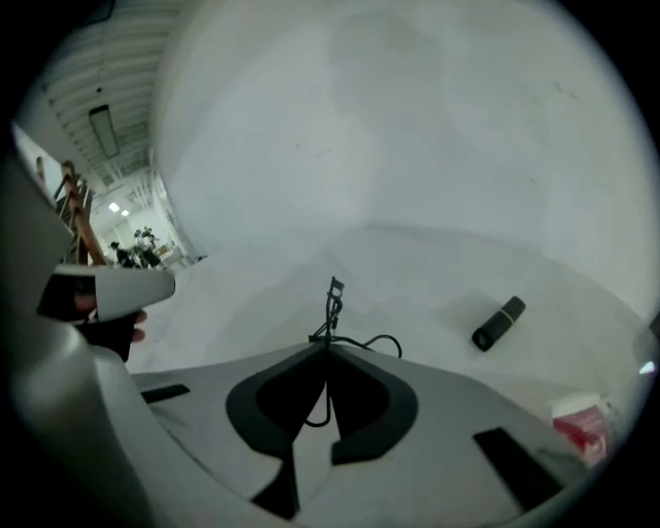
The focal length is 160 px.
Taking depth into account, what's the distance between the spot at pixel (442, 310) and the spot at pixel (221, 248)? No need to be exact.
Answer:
Approximately 115 centimetres.
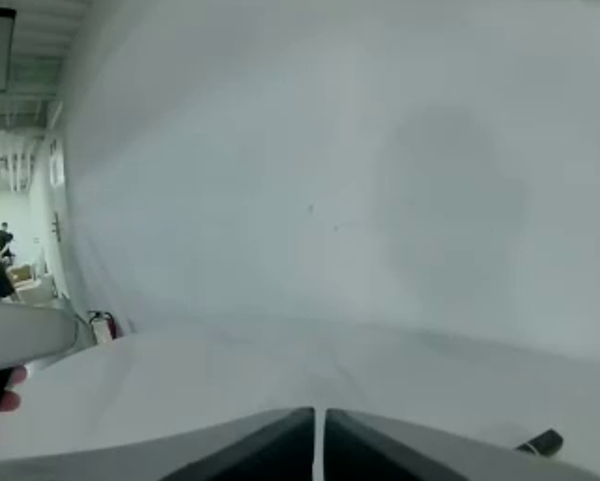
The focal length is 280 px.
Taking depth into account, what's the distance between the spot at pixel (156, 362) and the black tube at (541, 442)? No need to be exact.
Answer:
Approximately 50 centimetres.
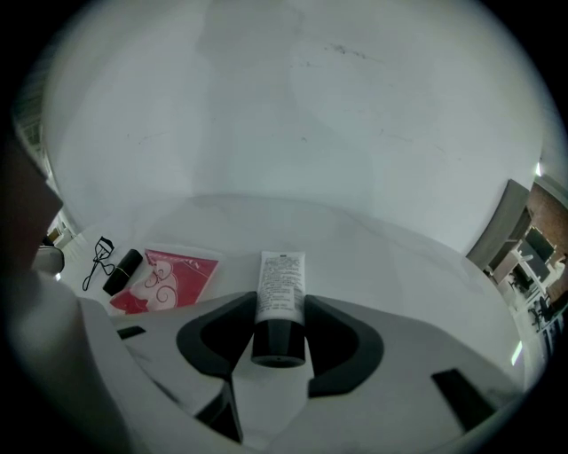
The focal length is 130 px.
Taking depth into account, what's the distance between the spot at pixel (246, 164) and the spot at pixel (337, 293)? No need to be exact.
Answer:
Approximately 28 centimetres.
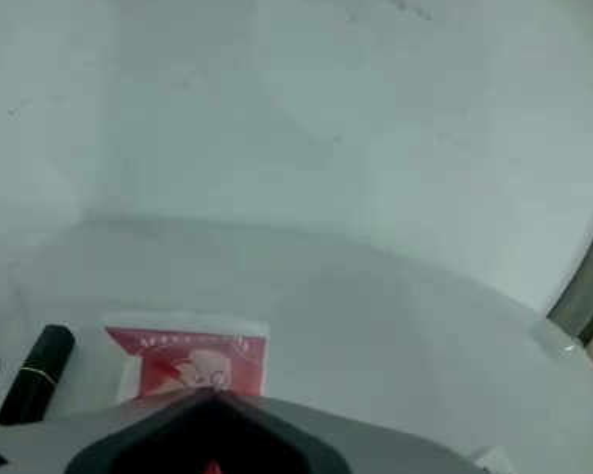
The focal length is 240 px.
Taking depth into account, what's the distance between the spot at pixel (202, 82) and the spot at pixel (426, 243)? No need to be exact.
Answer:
Approximately 37 centimetres.
